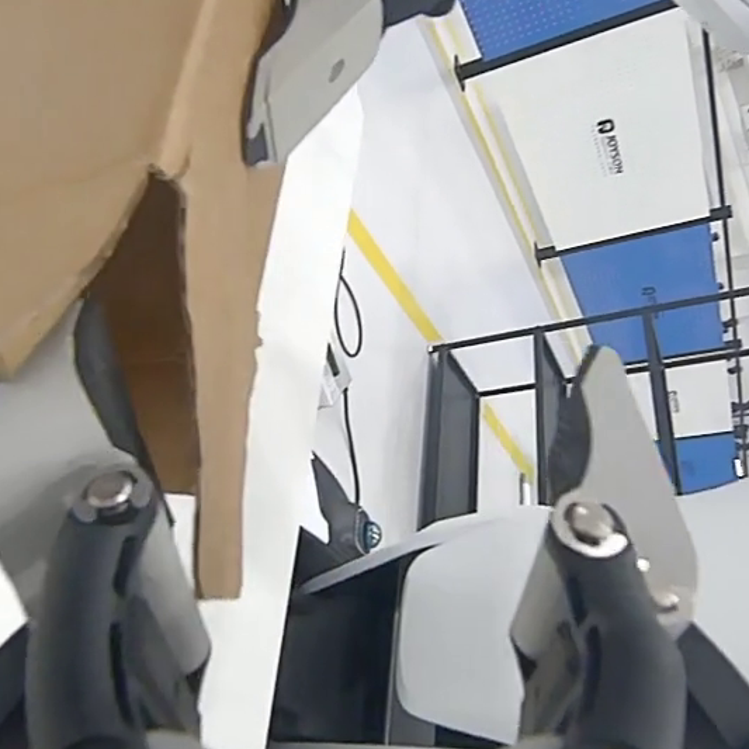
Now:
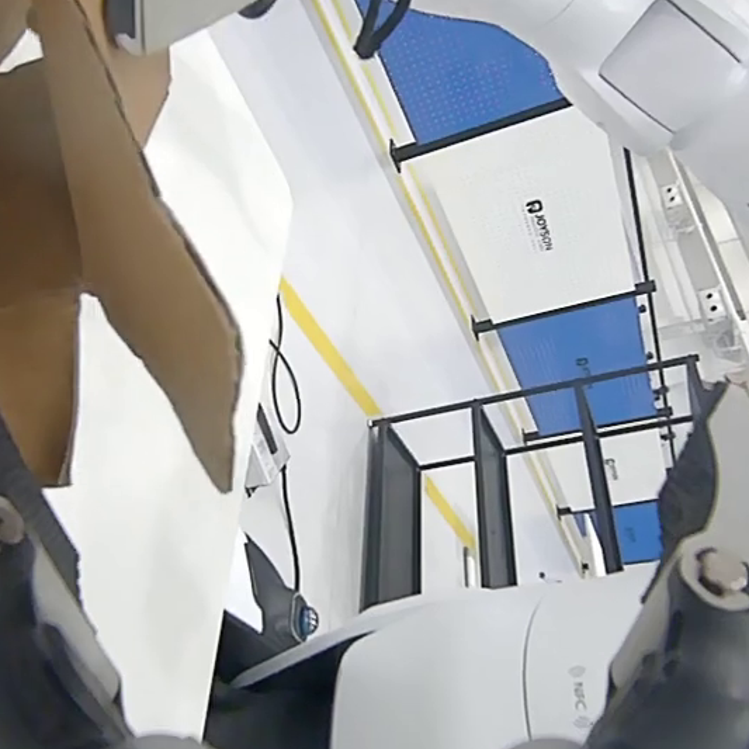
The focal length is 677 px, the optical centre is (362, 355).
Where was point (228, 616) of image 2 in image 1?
[302, 531]
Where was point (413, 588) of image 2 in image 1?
[470, 507]
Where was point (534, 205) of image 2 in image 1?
[605, 125]
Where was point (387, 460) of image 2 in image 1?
[446, 385]
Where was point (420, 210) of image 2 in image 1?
[485, 131]
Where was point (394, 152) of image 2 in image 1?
[458, 69]
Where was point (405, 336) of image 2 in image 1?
[466, 262]
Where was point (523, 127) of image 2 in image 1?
[595, 40]
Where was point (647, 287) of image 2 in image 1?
[722, 213]
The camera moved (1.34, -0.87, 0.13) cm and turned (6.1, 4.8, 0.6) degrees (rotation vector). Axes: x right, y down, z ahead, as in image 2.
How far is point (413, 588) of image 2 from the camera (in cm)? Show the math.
Same point in image 1: (470, 507)
Lens distortion: small
Without the rotation = (470, 507) rotated by (-6.1, -4.8, -0.6) degrees = (417, 582)
Parallax in y = 582 - 588 = -6 px, too small to triangulate
Depth ≈ 224.0 cm
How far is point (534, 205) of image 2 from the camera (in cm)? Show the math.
Same point in image 1: (605, 125)
Lens distortion: small
Without the rotation = (605, 125) rotated by (-6.1, -4.8, -0.6) degrees = (535, 206)
Parallax in x = 535 - 534 = 1 px, too small to triangulate
Depth ≈ 357.9 cm
